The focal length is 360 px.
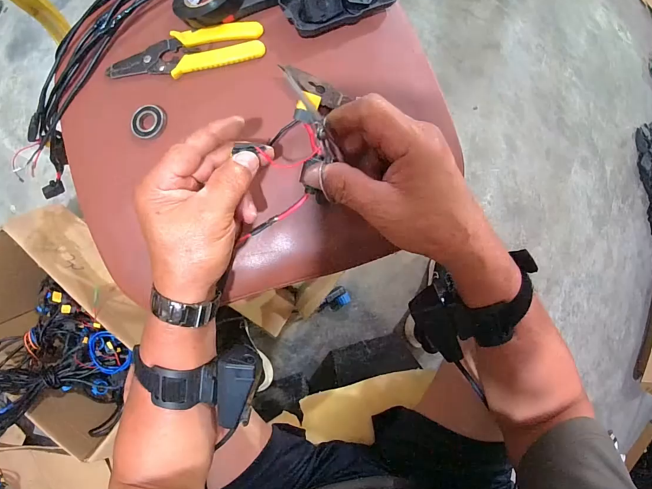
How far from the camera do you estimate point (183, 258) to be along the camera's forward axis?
22.5cm

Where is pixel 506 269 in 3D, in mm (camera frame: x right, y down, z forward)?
(134, 16, 244)

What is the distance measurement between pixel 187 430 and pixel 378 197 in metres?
0.24

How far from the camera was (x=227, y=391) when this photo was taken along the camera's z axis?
0.27 metres

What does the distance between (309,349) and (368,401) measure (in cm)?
29.5

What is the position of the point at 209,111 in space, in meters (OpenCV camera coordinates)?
(-0.102, -0.125, 0.308)

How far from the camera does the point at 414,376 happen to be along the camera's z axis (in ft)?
1.80

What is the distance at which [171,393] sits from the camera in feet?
0.81

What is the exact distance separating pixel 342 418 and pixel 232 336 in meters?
0.32

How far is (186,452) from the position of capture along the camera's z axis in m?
0.26

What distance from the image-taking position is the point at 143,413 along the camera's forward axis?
0.819 ft

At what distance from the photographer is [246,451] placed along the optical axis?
36.3 cm

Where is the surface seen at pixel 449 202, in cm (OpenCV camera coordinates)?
(8.1, -2.7, 22.4)

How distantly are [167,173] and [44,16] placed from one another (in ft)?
1.14

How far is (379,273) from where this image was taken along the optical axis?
0.81 meters

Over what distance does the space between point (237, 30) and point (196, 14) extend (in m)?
0.04

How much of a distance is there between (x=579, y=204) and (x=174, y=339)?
100.8 cm

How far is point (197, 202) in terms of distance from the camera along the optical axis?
0.23m
